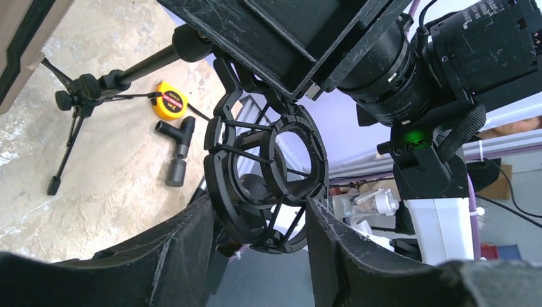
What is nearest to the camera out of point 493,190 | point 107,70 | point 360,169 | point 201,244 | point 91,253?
point 201,244

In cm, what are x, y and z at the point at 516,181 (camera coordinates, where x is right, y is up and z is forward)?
(210.8, -22.8, 237.5)

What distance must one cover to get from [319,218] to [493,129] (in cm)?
66.0

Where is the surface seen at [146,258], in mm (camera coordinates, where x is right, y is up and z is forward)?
(-32, -25, 67)

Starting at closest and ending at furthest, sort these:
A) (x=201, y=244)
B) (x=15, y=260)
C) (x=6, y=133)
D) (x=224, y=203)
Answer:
(x=15, y=260), (x=201, y=244), (x=224, y=203), (x=6, y=133)

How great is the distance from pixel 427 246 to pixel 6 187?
0.48 meters

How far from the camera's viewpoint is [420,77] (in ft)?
0.66

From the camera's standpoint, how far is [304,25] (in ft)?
0.46

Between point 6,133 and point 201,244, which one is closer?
point 201,244

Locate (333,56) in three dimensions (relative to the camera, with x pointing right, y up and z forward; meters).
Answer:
(0.033, 0.056, 0.155)

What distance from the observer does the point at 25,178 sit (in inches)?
12.32

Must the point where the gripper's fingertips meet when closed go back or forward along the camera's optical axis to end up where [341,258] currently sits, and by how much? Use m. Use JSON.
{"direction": "back", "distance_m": 0.078}

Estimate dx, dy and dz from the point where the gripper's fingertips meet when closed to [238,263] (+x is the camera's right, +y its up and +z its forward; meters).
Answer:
(-0.064, -0.185, 0.383)

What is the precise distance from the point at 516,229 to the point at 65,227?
290.6 cm

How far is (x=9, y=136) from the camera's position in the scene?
30.9cm

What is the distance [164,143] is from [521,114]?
69.6cm

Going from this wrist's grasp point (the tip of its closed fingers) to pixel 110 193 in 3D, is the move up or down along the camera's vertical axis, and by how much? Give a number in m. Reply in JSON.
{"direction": "down", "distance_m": 0.028}

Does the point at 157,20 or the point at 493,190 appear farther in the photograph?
the point at 493,190

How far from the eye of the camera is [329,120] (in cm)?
65.1

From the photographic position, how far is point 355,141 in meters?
0.68

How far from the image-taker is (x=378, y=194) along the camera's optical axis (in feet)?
2.41

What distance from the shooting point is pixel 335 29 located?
14.1cm

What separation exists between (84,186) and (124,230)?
0.08 m

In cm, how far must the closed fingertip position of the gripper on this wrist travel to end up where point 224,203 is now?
2.1

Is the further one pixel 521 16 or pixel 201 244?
pixel 521 16

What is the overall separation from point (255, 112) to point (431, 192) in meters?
0.49

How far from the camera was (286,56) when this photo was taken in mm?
146
